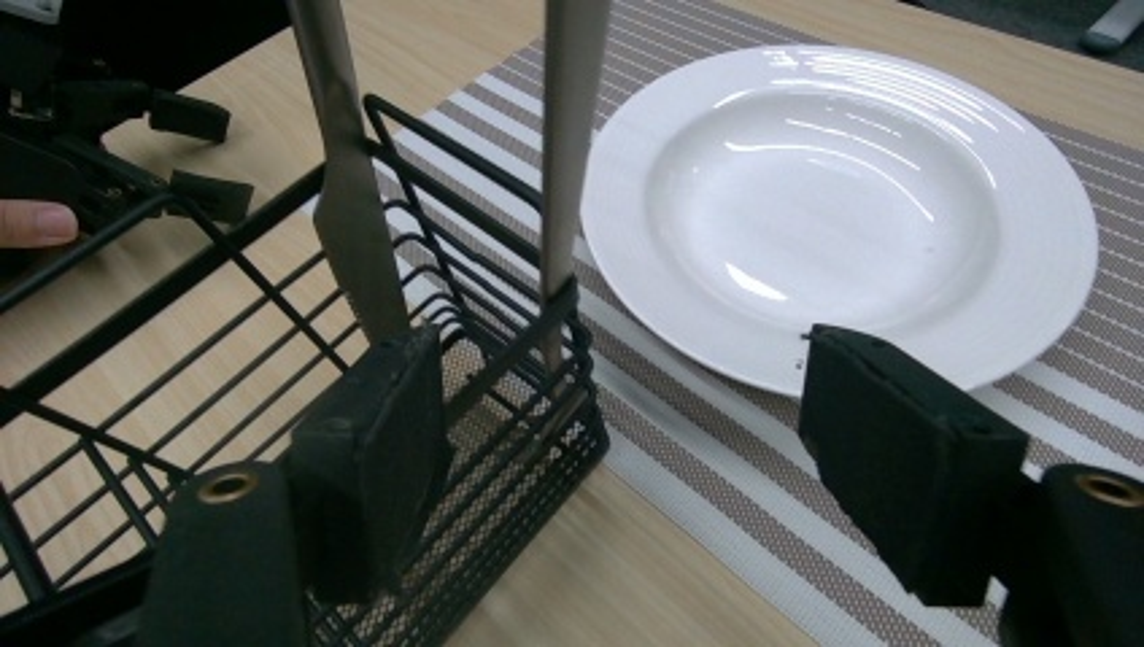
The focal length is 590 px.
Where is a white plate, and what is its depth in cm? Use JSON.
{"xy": [824, 190], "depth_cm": 29.0}
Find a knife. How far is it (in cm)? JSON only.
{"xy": [352, 225], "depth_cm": 16.2}
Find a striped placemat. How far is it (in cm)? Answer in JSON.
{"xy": [708, 451], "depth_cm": 23.4}
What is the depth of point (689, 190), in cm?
29.5
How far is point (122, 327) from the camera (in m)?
0.133
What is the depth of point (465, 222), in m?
0.313
